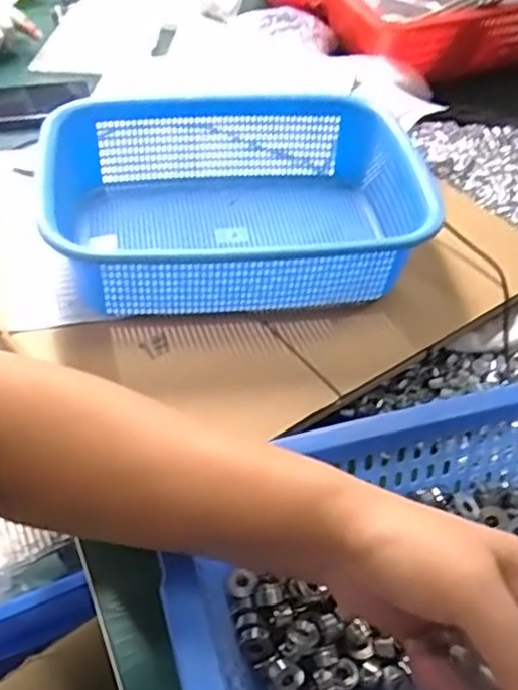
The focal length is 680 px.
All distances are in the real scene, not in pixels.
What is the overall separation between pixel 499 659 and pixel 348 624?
153mm

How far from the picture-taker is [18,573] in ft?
2.664

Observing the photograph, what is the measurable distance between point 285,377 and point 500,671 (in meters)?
0.266

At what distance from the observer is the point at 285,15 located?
0.849 m

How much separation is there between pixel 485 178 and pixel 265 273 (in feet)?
1.110

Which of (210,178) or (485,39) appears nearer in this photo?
(210,178)

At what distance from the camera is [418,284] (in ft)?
1.849

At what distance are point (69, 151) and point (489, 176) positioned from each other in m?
0.410

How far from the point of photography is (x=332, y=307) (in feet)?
1.769

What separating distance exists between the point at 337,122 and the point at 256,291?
0.197 m

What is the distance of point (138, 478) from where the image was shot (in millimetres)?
318

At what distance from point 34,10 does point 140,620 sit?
90.2cm

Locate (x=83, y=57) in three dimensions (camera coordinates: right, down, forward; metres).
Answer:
(-0.247, -0.392, 1.012)

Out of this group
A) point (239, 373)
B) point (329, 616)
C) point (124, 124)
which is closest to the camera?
point (329, 616)

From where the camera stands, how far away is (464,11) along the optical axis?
0.804 m

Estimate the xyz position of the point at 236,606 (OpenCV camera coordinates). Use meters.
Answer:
(-0.014, 0.165, 0.411)

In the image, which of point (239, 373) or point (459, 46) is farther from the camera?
point (459, 46)

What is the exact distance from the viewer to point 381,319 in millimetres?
532

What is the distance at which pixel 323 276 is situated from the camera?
20.04 inches

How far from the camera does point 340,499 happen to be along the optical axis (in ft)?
0.981

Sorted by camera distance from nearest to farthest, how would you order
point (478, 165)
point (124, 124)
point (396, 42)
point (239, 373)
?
point (239, 373) < point (124, 124) < point (478, 165) < point (396, 42)

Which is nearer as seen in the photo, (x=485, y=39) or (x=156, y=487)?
(x=156, y=487)

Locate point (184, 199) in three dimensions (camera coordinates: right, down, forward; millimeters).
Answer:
(-66, -122, 618)
